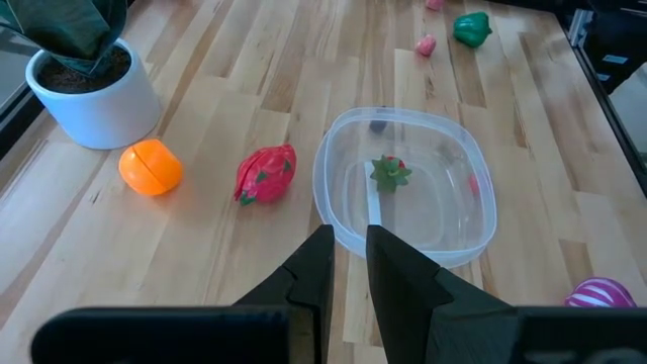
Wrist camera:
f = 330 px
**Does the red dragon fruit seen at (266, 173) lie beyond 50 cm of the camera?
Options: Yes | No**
No

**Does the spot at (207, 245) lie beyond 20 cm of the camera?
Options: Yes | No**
Yes

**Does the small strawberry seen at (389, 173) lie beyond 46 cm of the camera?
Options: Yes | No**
No

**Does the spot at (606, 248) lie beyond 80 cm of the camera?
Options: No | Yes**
No

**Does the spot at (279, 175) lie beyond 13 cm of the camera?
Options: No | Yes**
Yes

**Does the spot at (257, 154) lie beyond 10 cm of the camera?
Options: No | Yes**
Yes

